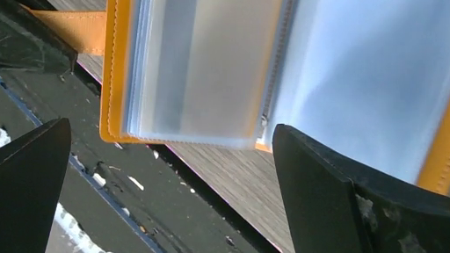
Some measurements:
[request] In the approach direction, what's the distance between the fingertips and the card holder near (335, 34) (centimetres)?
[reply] It's 3.2 cm.
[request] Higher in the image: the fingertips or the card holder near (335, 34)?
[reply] The card holder near (335, 34) is higher in the image.
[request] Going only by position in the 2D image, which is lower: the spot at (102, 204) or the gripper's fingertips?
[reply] The spot at (102, 204) is lower in the 2D image.
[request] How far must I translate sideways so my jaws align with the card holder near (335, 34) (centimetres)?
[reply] Just about 6.7 cm to the right.
